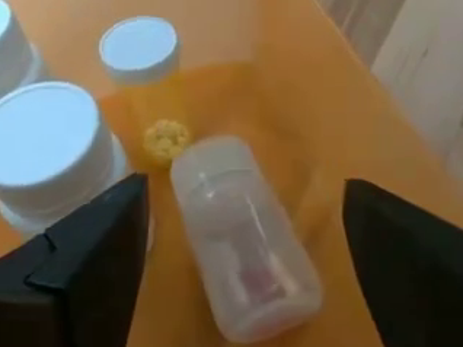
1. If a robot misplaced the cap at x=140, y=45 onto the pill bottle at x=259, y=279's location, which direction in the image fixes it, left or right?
Left
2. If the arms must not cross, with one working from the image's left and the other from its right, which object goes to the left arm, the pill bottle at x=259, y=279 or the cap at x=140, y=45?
The cap
